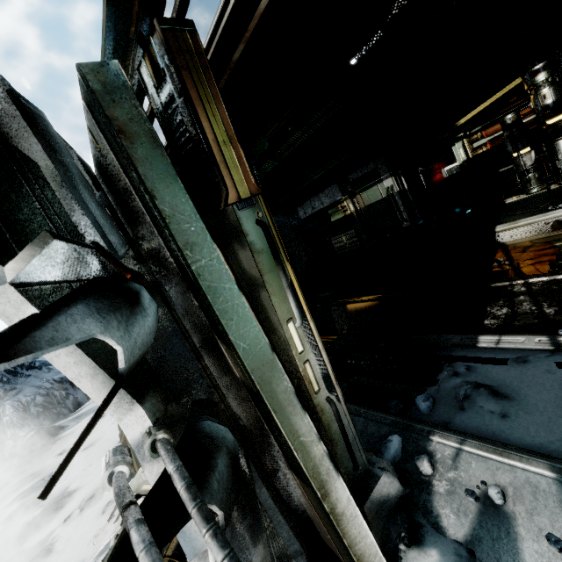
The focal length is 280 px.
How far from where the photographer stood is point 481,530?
4.79ft

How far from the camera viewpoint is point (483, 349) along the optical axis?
335 cm

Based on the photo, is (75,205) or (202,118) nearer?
(202,118)

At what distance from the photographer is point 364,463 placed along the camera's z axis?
1.64 metres

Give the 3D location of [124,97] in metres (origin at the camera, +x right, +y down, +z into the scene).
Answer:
(-0.60, -0.71, 1.08)

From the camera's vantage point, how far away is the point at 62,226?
1.25m

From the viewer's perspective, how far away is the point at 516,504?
1.49 m

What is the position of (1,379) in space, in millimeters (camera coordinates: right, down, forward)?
(-9735, 3439, 9781)

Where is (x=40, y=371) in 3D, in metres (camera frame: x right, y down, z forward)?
(-9.29, 3.48, 10.88)

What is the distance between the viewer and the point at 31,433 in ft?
23.8

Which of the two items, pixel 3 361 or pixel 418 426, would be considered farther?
pixel 418 426

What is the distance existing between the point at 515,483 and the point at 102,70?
2819 millimetres

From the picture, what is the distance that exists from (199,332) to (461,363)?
10.1 feet

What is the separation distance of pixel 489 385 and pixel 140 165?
3.37 m

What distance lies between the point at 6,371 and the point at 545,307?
15.1m

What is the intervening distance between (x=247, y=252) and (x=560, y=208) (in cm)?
655

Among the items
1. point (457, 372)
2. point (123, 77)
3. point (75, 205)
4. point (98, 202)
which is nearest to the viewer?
point (123, 77)

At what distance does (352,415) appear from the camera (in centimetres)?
268

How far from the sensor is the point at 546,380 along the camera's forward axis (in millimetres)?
2529

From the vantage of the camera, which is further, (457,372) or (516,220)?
(516,220)

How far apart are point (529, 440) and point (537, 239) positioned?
4.66 metres

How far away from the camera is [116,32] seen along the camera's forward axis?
0.98 m

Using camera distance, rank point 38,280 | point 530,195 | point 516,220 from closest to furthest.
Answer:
point 38,280, point 516,220, point 530,195
